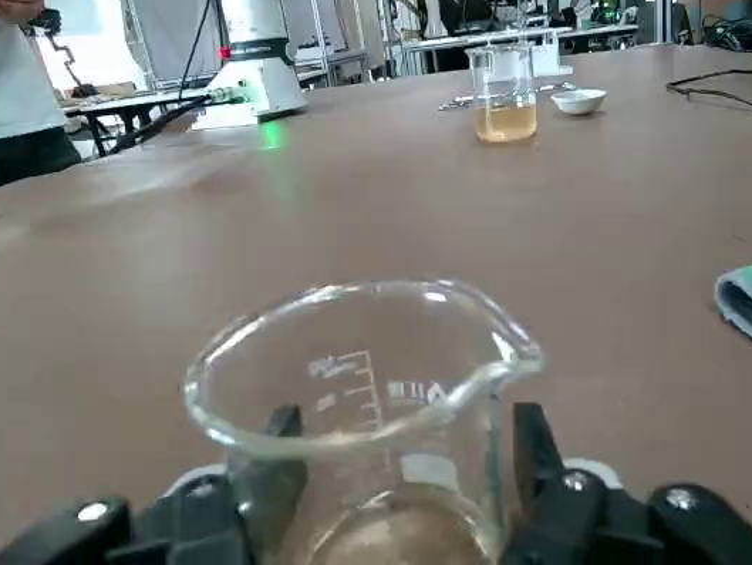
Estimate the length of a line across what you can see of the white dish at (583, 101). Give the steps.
True size: about 5.8 cm
Opposite edges: (555, 102), (602, 102)
Size in the image = 602 - 555 = 47 px
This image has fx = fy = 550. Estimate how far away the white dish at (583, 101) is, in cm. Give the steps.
Distance from the camera = focal length * true size / size in the image = 550 * 5.8 / 47 = 67.9 cm
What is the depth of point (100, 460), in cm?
19.0
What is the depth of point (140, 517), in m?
0.109
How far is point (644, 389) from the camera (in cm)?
19.1
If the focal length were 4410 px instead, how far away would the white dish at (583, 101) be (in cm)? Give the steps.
Distance from the camera = focal length * true size / size in the image = 4410 * 5.8 / 47 = 544.2 cm
